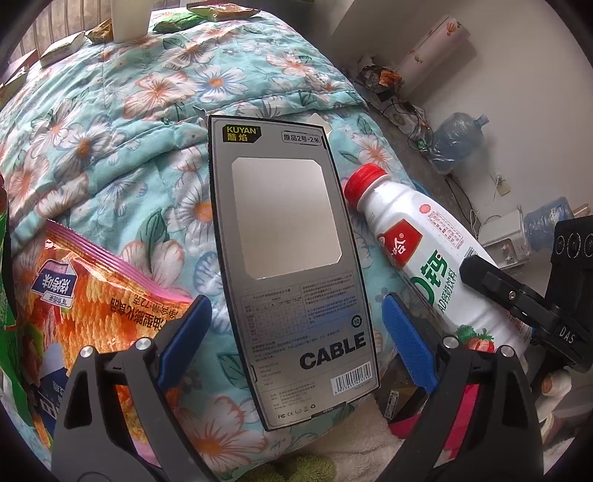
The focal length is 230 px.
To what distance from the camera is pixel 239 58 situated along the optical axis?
0.188 meters

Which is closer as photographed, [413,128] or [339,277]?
[339,277]

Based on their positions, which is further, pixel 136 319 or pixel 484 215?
pixel 484 215

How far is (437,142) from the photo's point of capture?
110.9cm

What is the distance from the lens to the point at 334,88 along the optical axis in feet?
0.756

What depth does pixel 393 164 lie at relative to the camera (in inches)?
9.26

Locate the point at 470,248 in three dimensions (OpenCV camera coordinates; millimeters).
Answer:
(111, 8, 117)

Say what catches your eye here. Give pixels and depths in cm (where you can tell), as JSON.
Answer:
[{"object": "flowered quilt", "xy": [111, 122]}, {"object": "bottle", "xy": [418, 252], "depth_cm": 13.7}, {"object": "white carton", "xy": [128, 18]}, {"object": "orange snack bag", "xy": [92, 296]}, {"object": "grey cable box", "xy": [289, 267]}]

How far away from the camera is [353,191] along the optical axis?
17.1cm

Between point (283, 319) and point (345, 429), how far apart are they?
0.195 m

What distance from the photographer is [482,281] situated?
0.097 meters

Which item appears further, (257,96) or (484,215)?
(484,215)

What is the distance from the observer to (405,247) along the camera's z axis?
0.144 metres

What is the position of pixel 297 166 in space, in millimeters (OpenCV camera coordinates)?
(0, -41, 129)

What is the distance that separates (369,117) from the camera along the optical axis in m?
0.251

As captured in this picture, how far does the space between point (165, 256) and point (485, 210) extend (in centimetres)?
178.9

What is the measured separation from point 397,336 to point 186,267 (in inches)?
4.92

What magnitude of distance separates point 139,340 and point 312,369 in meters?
0.082
